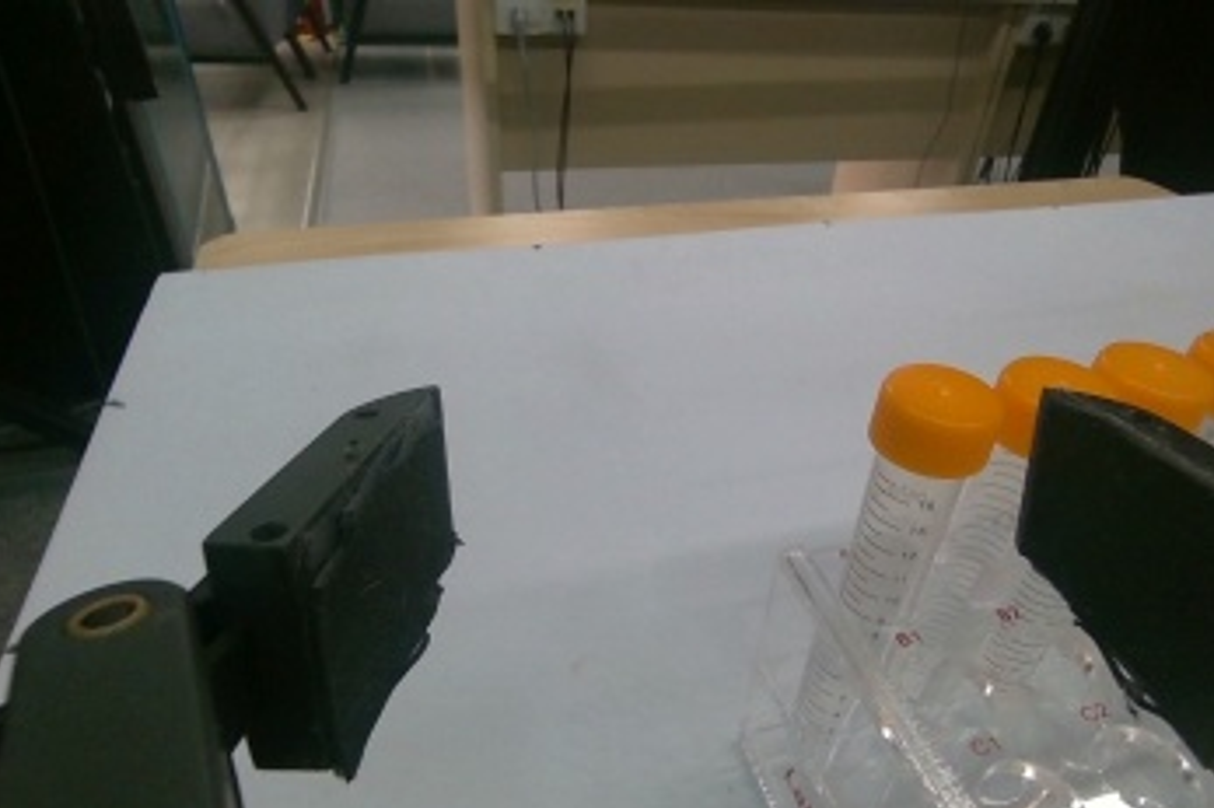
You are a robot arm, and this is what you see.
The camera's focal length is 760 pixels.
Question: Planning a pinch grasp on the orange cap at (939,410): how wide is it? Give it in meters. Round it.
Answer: 0.02 meters

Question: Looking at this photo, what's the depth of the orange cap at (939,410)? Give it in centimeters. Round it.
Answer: 13 centimeters

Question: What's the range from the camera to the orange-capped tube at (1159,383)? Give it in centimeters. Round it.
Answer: 14 centimeters

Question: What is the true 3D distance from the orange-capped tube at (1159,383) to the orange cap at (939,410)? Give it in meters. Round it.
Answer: 0.05 meters

